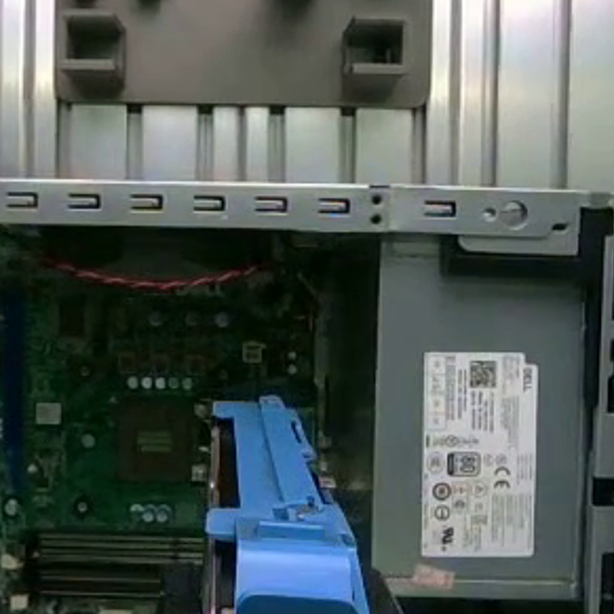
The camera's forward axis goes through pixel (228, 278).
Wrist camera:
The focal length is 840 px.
Write the position of the white label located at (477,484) relative to the camera as x, y, z, in mm, using the axes x forward, y left, z up.
(314, -94, -78)
